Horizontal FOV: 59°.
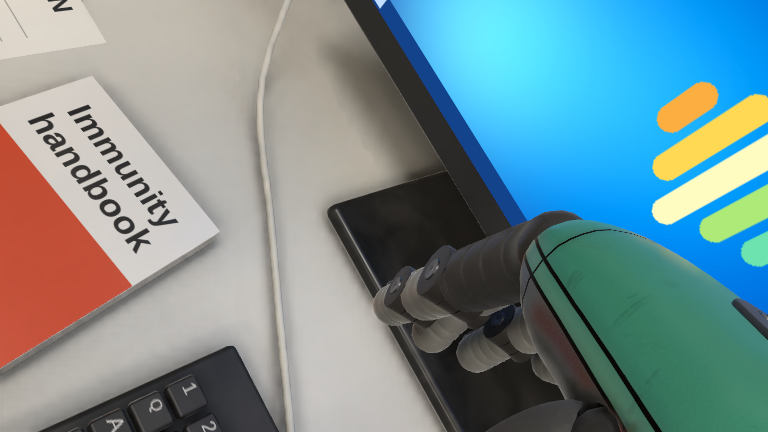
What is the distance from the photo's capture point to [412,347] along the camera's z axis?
0.433 m

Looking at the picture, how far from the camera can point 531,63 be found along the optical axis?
15.04 inches

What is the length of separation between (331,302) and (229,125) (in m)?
0.137

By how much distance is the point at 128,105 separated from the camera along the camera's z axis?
1.372ft

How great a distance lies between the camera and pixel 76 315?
0.328 meters

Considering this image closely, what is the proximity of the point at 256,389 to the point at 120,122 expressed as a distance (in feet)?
0.566

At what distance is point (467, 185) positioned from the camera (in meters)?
0.437

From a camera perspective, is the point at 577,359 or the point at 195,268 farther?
the point at 195,268

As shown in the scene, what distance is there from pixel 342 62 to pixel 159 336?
280 millimetres

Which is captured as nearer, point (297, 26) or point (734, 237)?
point (734, 237)

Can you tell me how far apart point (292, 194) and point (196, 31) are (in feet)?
0.453

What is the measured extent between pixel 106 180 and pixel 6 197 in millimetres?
50

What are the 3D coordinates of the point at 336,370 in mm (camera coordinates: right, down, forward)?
(-29, 93, 408)

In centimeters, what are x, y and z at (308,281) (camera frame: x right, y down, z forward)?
(-4.8, 4.1, 42.8)

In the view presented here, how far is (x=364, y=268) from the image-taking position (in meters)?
0.444

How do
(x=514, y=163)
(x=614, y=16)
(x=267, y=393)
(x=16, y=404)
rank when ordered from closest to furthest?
(x=16, y=404)
(x=614, y=16)
(x=267, y=393)
(x=514, y=163)

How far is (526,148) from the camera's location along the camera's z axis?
0.398 metres

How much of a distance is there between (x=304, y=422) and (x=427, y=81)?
0.223m

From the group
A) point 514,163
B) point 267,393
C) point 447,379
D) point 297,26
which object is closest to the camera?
point 267,393

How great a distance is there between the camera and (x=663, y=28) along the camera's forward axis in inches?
12.89

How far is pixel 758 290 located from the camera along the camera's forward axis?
326 mm

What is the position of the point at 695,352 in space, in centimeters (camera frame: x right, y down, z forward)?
(4.2, 1.8, 9.0)
